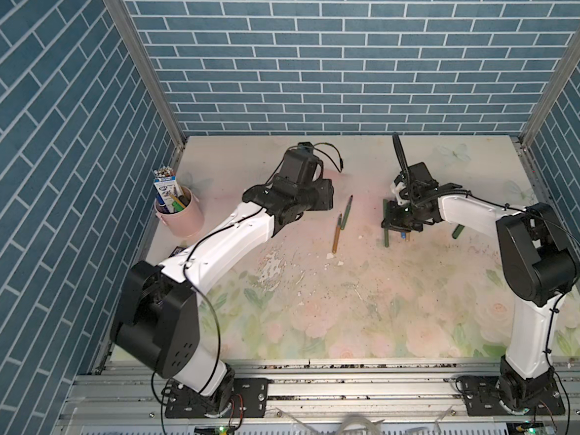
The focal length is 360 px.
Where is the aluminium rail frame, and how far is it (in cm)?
(320, 410), 74.4 cm
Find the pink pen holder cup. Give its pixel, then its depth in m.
(186, 222), 0.951 m
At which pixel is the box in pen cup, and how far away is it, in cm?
(169, 191), 89.1 cm
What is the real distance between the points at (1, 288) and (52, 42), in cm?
46.1
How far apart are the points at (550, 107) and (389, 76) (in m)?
0.529
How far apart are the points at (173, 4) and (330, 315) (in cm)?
86.4
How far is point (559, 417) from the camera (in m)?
0.728
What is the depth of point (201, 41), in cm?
99.8
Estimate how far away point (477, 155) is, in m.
1.222
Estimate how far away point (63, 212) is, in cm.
74.2
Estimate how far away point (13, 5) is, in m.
0.628
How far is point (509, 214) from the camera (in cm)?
56.9
